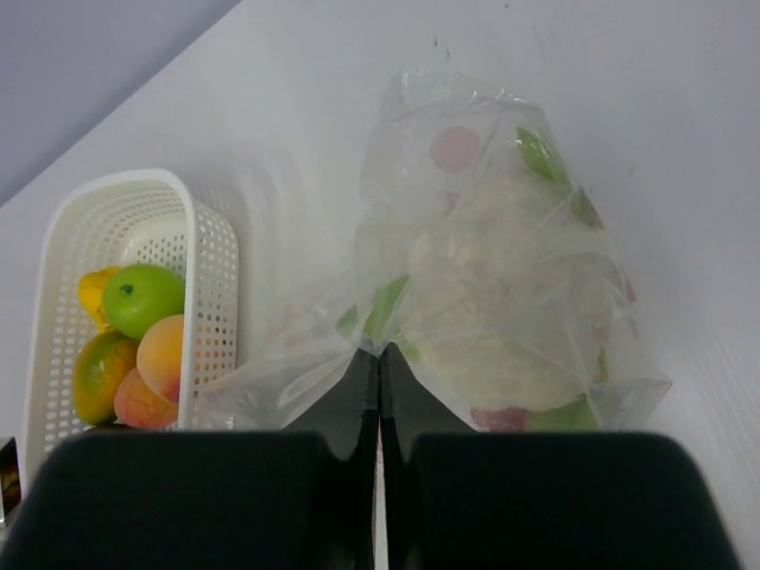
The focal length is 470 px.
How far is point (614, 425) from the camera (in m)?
0.309
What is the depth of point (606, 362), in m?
0.317
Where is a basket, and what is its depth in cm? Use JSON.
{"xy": [135, 216], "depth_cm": 52.7}
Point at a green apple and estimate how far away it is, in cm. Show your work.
Location: (144, 293)
Edge pixels: (108, 318), (176, 275)
Apparent span = sqrt((176 - 108)^2 + (318 - 275)^2) = 80 px
Physical span ≈ 7.6 cm
Depth = focal length * physical span / apparent span = 470 * 7.6 / 80 = 44.6 cm
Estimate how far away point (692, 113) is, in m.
0.323
